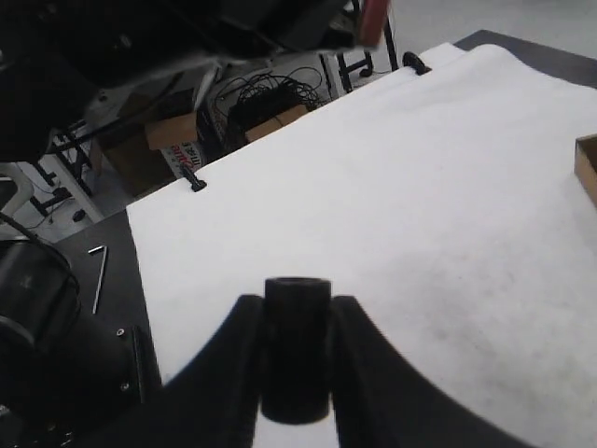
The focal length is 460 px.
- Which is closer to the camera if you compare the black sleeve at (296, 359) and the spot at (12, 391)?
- the black sleeve at (296, 359)
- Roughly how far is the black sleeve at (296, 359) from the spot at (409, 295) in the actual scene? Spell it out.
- three hundred thirty-six millimetres
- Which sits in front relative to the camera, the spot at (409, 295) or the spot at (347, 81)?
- the spot at (409, 295)
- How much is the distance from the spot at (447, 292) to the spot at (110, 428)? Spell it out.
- three hundred eighty-eight millimetres
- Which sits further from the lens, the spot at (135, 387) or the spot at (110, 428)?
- the spot at (135, 387)
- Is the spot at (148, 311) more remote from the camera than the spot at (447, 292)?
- yes
